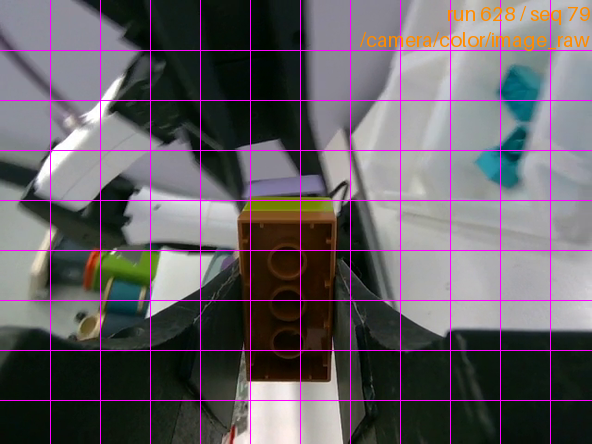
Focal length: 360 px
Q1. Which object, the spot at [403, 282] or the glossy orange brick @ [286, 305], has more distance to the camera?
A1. The spot at [403, 282]

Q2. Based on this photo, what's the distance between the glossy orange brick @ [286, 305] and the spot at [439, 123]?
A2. About 0.30 m

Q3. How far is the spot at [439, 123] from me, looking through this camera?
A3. About 0.37 m

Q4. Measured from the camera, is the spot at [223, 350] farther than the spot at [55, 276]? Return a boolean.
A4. False

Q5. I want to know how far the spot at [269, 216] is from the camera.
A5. About 0.12 m

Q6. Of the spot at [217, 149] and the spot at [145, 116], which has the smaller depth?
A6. The spot at [217, 149]

